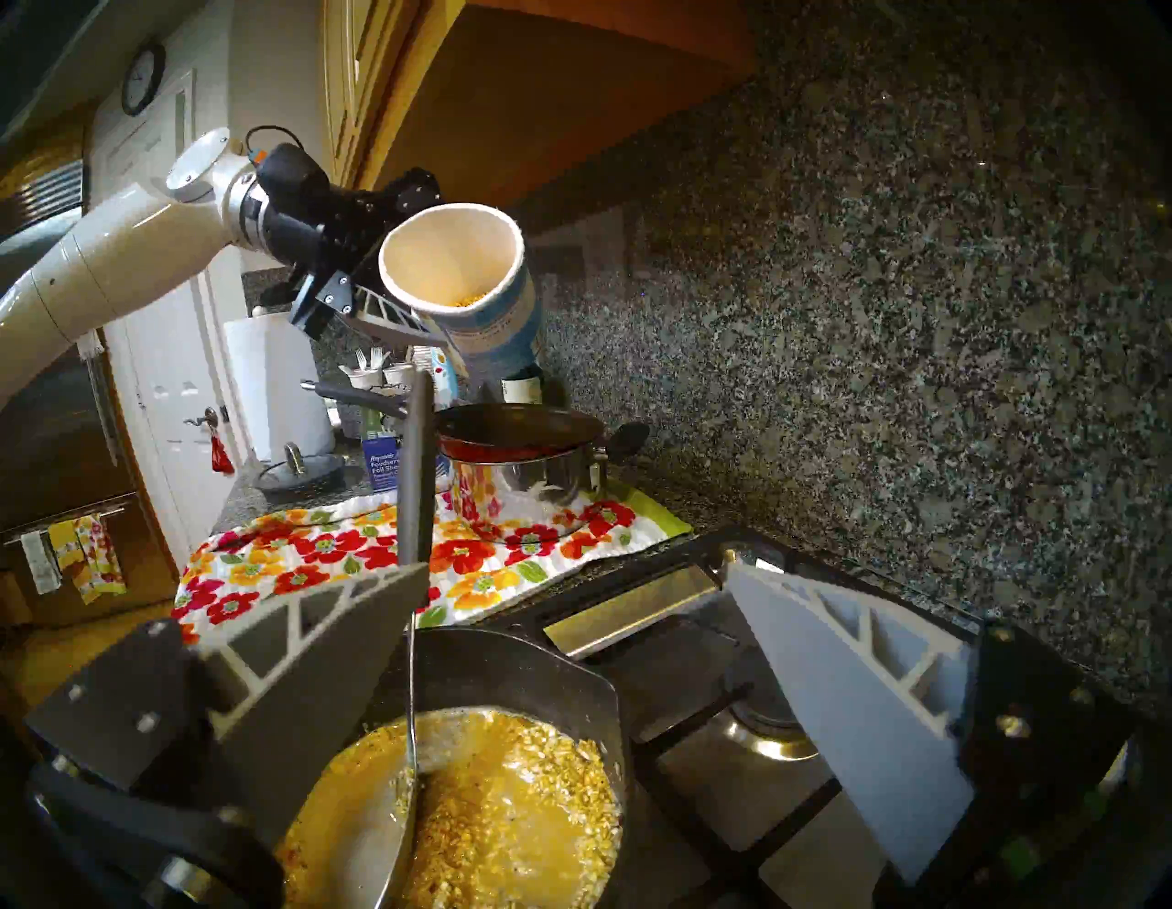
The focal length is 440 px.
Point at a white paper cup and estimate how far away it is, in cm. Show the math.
Location: (458, 250)
Endpoints: (412, 217), (539, 344)
Apparent span = √((539 - 412)² + (344 - 217)²) = 180 px
True span ≈ 11.2 cm
Depth = focal length × true span / apparent span = 440 × 11.2 / 180 = 27.4 cm
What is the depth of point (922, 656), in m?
0.062
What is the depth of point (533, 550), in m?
0.473
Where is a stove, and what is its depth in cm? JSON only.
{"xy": [738, 818], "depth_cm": 18.8}
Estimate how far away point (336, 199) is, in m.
0.266
